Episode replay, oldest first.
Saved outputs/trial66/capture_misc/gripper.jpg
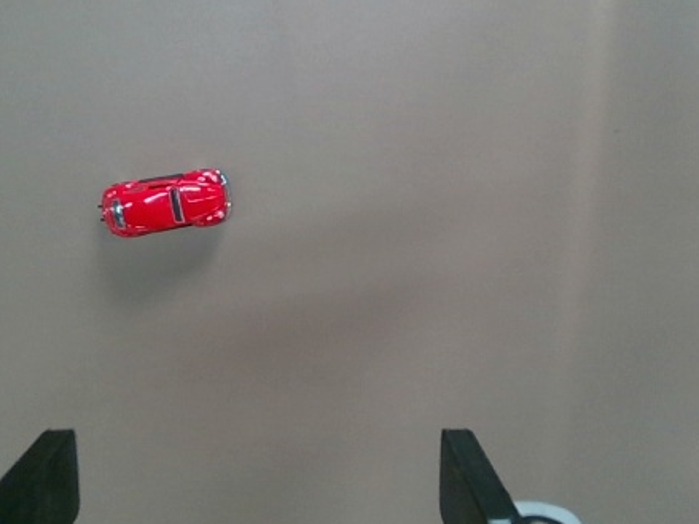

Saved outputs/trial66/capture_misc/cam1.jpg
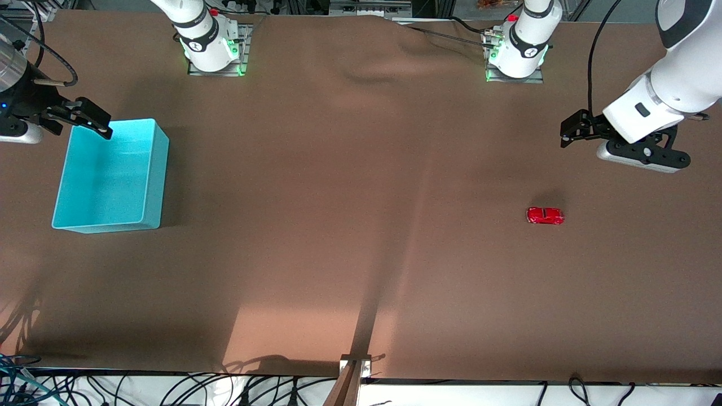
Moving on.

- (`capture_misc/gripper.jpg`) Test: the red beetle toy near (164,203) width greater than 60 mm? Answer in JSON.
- {"value": false}
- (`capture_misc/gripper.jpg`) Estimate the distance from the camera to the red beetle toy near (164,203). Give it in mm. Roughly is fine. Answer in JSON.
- {"value_mm": 506}
